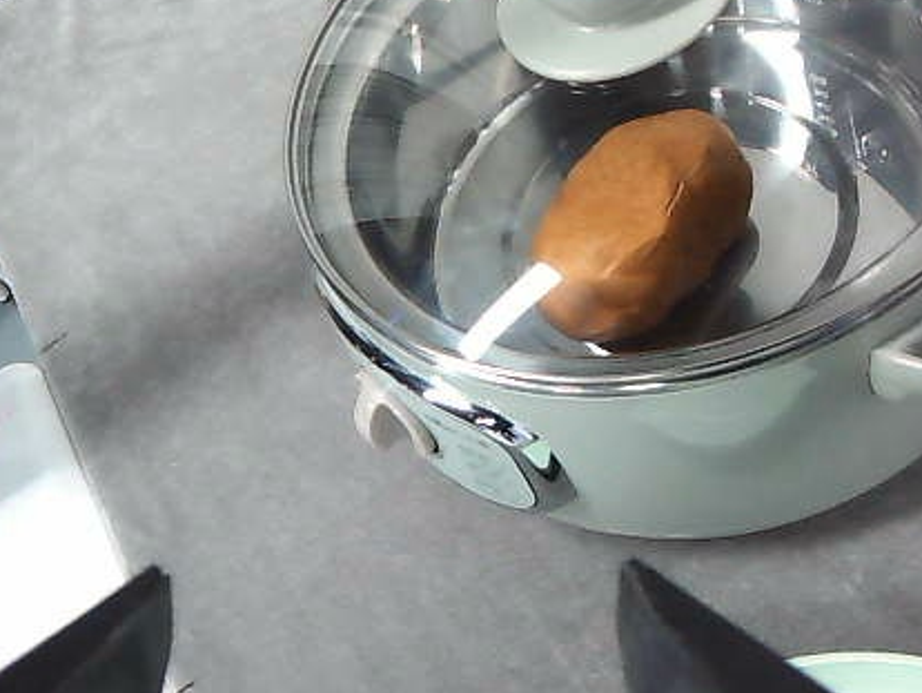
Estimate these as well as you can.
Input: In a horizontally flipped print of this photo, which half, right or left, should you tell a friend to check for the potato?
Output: left
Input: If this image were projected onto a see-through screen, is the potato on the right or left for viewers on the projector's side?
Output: right
